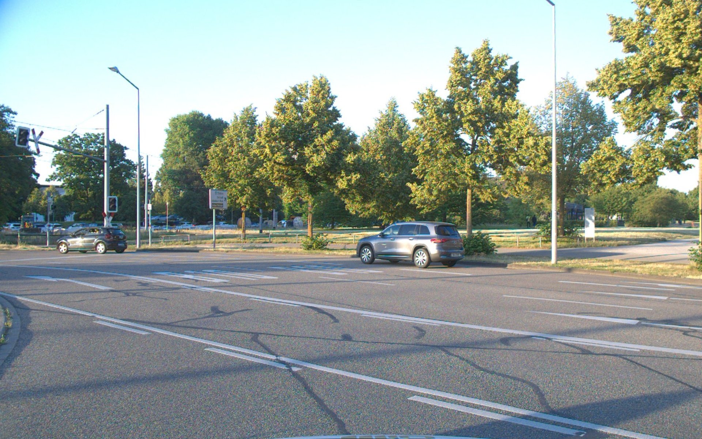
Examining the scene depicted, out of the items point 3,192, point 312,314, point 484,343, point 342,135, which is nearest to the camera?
point 484,343

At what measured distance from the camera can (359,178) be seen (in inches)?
1271

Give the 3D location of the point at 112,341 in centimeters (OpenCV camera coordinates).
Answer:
(-308, 151, 744)

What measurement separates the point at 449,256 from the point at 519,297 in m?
8.28

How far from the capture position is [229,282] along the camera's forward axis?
15435 millimetres

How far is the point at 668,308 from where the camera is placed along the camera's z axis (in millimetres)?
11291

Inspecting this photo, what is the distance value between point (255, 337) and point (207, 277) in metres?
9.19

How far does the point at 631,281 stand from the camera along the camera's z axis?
17.1 meters

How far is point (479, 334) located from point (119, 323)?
5329 millimetres

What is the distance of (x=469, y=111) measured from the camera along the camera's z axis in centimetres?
2461

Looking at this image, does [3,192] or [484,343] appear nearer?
[484,343]

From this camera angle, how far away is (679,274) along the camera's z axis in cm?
1801

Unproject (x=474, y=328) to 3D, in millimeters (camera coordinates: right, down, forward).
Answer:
(1765, 1599, 8828)

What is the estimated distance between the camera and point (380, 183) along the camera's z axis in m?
33.5

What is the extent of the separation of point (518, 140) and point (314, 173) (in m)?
11.5

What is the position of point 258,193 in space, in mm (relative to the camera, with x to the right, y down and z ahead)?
(-7464, -1604, 44840)

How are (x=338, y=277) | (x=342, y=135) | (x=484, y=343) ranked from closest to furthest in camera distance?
(x=484, y=343) < (x=338, y=277) < (x=342, y=135)

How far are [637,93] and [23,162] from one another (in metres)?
56.9

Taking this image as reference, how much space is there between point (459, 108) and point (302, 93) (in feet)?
37.9

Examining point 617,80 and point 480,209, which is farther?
point 480,209

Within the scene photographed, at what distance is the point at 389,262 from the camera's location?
24.5m

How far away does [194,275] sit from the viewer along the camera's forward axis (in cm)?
1746

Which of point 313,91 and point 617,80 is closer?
point 617,80
